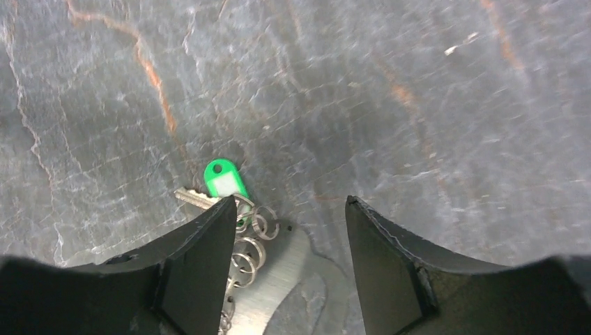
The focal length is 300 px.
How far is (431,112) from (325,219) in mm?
115

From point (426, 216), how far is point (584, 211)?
0.432 feet

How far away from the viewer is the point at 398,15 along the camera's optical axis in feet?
0.761

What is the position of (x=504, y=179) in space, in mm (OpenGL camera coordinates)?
(161, -8, -229)

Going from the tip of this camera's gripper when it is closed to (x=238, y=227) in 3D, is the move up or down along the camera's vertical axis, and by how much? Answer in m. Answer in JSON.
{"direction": "down", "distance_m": 0.023}

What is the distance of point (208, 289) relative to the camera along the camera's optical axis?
10.2 centimetres

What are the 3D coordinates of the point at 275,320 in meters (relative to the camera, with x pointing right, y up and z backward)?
(-0.012, -0.101, -0.199)

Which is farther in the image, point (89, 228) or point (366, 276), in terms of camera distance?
point (89, 228)

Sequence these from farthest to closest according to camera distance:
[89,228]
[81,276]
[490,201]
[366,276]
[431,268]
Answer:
[490,201] → [89,228] → [366,276] → [431,268] → [81,276]

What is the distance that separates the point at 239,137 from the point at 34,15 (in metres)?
0.158

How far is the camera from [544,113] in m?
0.238

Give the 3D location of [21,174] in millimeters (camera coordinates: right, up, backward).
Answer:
(-173, -4, -190)

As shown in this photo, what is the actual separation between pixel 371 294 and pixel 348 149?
127mm

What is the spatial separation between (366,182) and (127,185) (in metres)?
0.162

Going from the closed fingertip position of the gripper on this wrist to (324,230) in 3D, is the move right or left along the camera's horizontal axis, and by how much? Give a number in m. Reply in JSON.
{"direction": "right", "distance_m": 0.023}

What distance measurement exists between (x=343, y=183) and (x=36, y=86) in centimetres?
21.4

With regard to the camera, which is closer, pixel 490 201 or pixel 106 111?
pixel 106 111

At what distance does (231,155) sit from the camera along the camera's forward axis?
20.6 centimetres

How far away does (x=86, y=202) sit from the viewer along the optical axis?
0.193 meters

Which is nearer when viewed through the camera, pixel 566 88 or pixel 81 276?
pixel 81 276

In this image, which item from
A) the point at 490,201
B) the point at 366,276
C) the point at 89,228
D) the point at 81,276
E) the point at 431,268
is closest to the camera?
the point at 81,276

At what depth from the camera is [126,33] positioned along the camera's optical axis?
0.206 metres

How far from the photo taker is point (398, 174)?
8.62 inches

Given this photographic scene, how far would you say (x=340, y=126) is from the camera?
0.217m

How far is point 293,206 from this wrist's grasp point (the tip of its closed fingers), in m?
0.059

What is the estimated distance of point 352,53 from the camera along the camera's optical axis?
224 mm

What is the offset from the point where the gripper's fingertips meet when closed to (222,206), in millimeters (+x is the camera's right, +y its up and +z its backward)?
(-29, 0, 19)
